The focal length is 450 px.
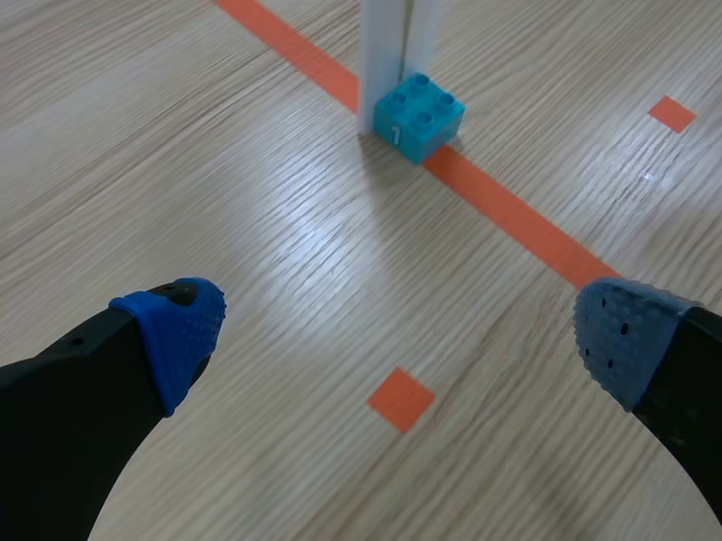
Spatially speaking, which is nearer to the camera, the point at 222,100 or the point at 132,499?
the point at 132,499

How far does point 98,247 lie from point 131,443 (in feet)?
0.508

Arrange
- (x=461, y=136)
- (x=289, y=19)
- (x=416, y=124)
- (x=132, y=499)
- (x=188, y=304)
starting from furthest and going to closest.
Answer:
(x=289, y=19) > (x=461, y=136) > (x=416, y=124) > (x=132, y=499) > (x=188, y=304)

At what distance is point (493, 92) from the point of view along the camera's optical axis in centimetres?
23.9

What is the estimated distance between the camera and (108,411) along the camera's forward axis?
0.076 metres

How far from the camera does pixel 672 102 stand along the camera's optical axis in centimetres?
23.6

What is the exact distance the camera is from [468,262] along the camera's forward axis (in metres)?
0.203

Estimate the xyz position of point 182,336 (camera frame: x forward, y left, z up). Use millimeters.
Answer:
(93, 38, -12)

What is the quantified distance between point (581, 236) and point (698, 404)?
0.145 meters

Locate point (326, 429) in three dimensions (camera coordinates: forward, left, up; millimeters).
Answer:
(177, 15, -61)

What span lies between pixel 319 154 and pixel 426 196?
5.8 centimetres

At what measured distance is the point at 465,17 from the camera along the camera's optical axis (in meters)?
0.259

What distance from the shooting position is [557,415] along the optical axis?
0.584 feet

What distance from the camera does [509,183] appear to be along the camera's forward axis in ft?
0.715

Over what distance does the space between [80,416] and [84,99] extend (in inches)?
9.21

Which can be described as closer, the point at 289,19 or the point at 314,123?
the point at 314,123

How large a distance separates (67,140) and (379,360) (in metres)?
0.199

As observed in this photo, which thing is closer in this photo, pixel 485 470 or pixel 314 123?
pixel 485 470

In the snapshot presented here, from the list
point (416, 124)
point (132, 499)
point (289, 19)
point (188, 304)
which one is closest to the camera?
point (188, 304)

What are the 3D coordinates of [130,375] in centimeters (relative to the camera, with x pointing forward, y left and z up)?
(8.2, 4.3, -1.8)

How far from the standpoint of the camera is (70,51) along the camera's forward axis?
0.831 feet

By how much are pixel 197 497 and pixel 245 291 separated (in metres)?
0.084

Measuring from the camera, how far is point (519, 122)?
23.1cm
